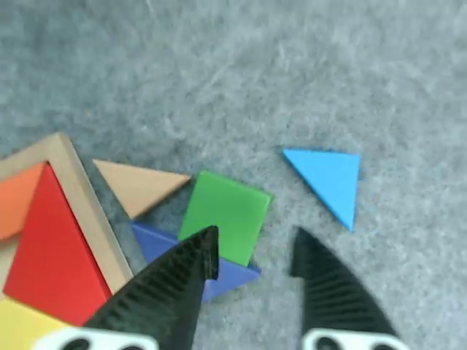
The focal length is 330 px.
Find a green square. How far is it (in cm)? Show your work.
Pixel: (222, 202)
Edge pixels: (188, 205), (259, 231)
Size in the image = √((259 - 188)² + (231 - 205)²) = 76 px
Actual size ≈ 3.5 cm
Depth = focal length · actual size / size in the image = 330 · 3.5 / 76 = 15.2 cm
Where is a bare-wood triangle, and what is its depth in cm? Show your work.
Pixel: (139, 187)
Edge pixels: (133, 218), (141, 168)
Size in the image = √((141 - 133)² + (218 - 168)²) = 51 px
Actual size ≈ 2.4 cm
Depth = focal length · actual size / size in the image = 330 · 2.4 / 51 = 15.5 cm
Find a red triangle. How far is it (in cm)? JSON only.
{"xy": [55, 277], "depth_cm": 15.9}
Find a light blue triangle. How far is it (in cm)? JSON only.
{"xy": [330, 173], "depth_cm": 14.7}
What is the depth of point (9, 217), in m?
0.159
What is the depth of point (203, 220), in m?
0.152
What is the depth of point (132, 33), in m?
0.160
